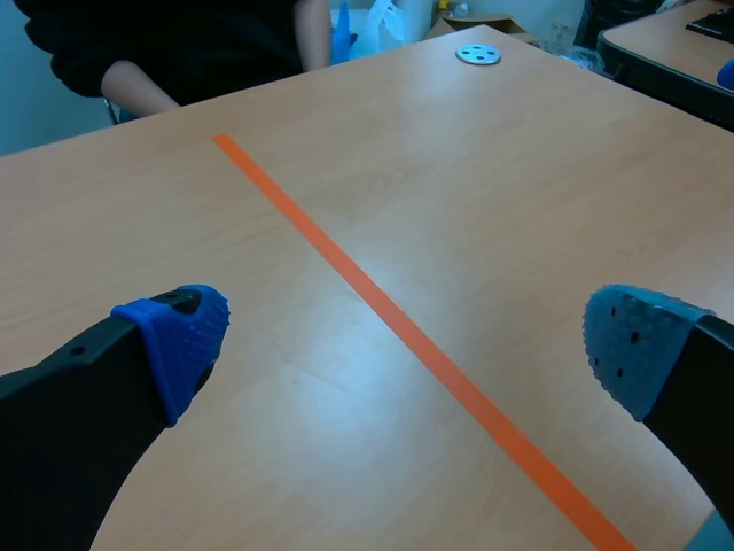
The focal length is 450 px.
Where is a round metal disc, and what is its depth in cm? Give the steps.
Position in the image: (477, 54)
Edges: (457, 55), (500, 55)
Size in pixels = 500 - 457 = 43 px
Actual size: about 6.7 cm
Distance from the camera = focal length * actual size / size in pixels = 450 * 6.7 / 43 = 70.1 cm
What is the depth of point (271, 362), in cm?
34.8
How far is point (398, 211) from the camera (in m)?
0.459
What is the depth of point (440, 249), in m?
0.428
